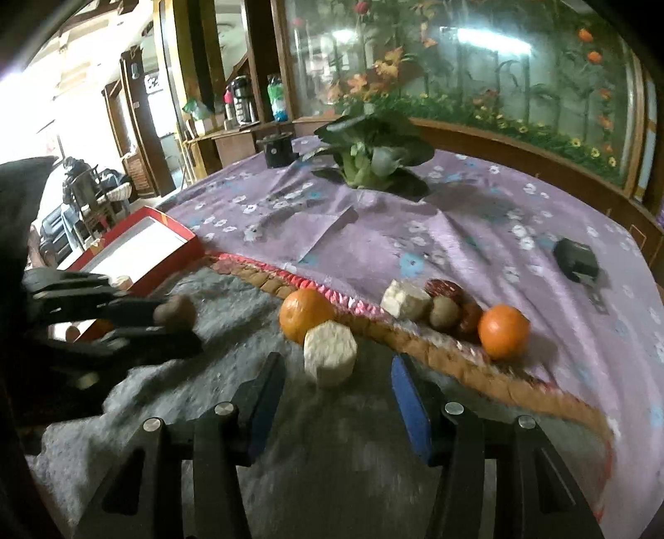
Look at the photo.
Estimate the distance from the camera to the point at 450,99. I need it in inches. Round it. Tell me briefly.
32 in or so.
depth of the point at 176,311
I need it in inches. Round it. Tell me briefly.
Approximately 5 in.
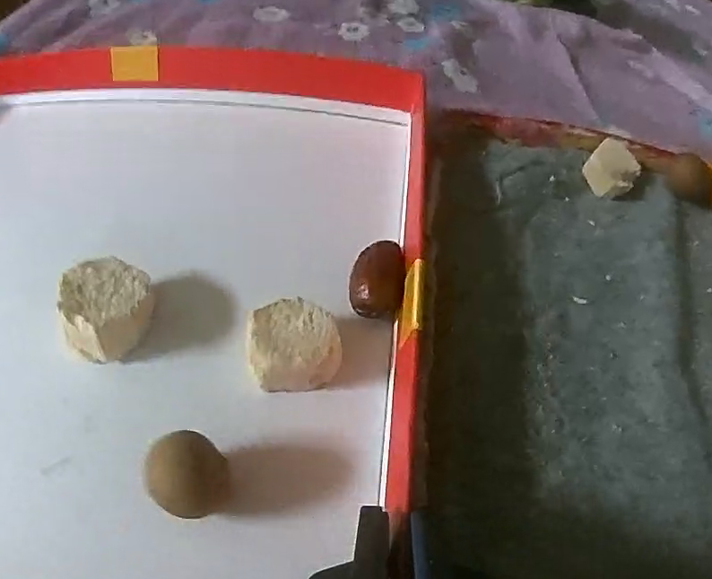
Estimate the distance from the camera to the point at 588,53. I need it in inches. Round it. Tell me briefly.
13 in or so.
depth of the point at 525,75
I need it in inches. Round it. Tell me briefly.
Approximately 12 in.
